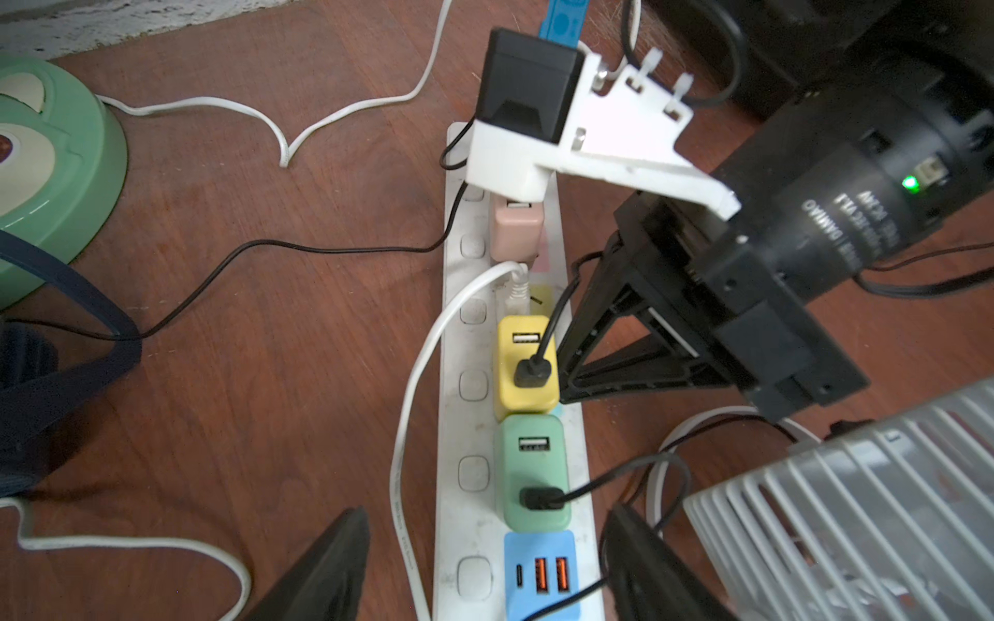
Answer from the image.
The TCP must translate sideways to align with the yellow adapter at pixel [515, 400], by one centimetre right.
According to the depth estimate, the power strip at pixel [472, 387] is nineteen centimetres from the camera.
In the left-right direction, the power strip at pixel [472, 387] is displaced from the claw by one centimetre left.
